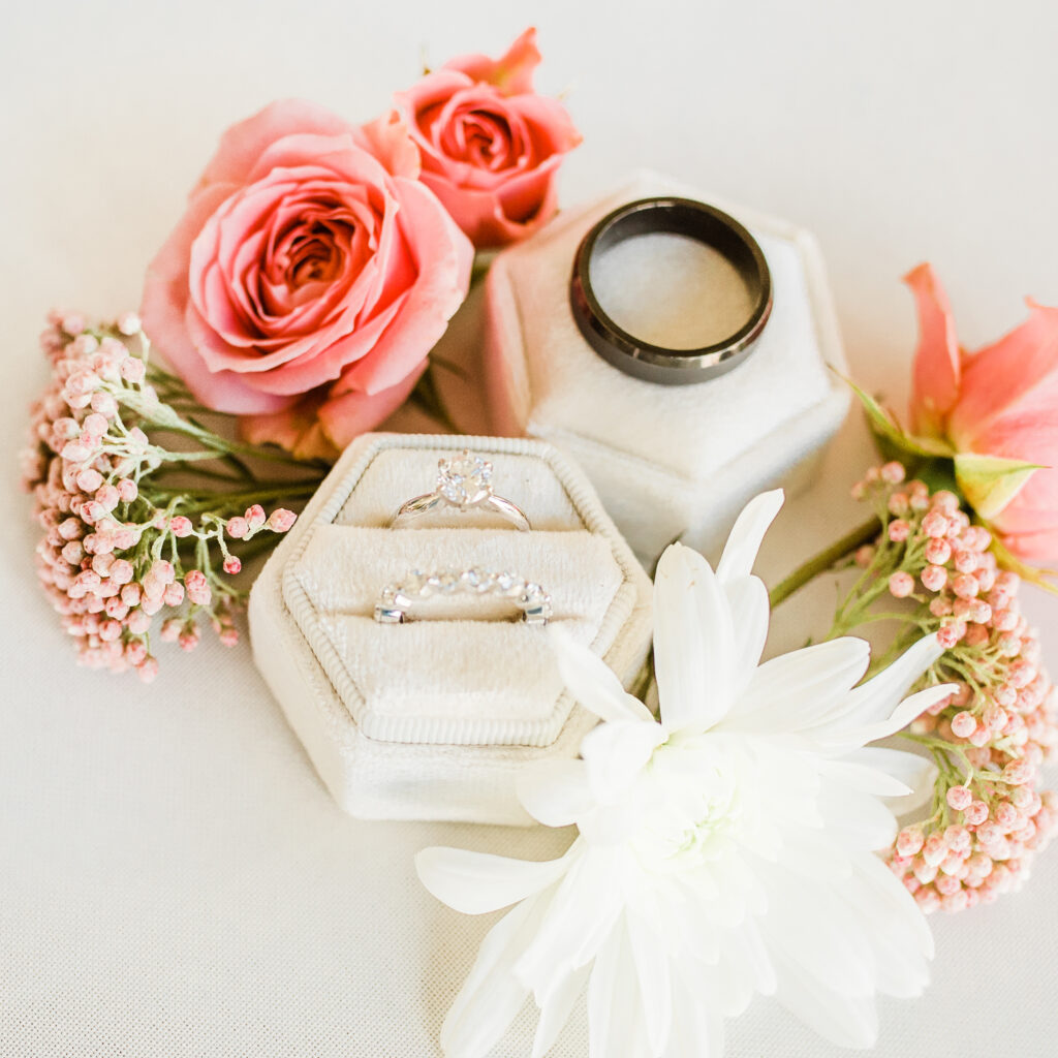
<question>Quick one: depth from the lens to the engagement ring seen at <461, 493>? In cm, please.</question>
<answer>17.6</answer>
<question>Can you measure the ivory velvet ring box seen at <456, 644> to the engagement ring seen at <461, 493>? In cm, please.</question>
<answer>1.8</answer>
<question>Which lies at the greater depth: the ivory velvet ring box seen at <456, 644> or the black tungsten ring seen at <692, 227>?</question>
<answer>black tungsten ring</answer>
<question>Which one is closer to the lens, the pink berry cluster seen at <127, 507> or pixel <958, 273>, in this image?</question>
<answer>pink berry cluster seen at <127, 507></answer>
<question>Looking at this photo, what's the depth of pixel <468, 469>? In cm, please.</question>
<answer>17.7</answer>
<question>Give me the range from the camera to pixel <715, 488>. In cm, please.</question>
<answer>18.7</answer>
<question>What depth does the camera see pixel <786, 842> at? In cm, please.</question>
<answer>16.3</answer>
